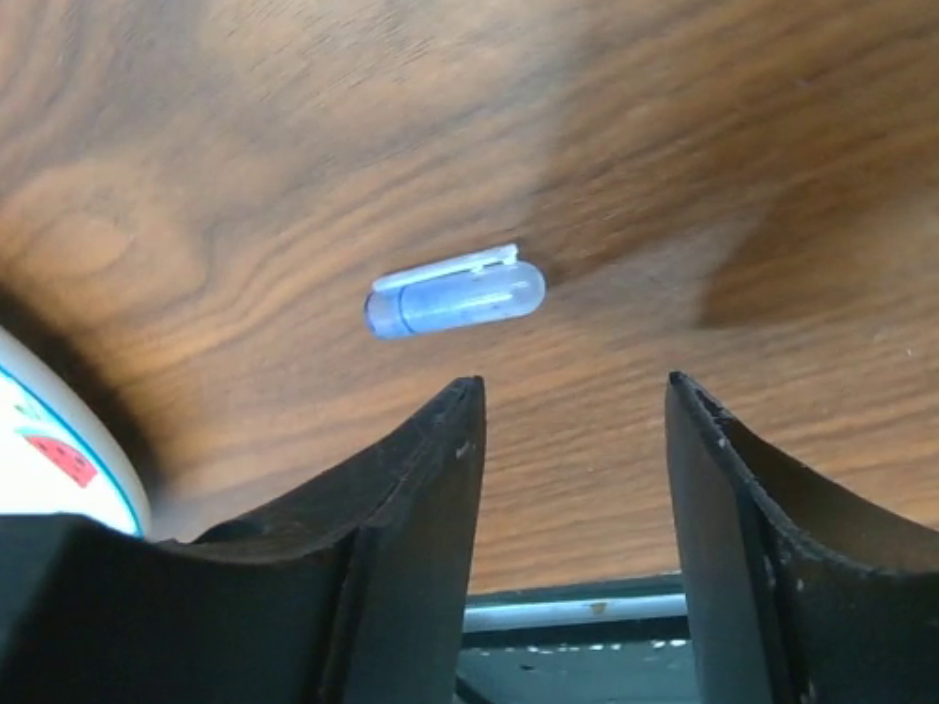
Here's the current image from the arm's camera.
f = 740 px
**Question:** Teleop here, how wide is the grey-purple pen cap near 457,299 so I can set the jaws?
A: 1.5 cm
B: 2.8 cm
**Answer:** A

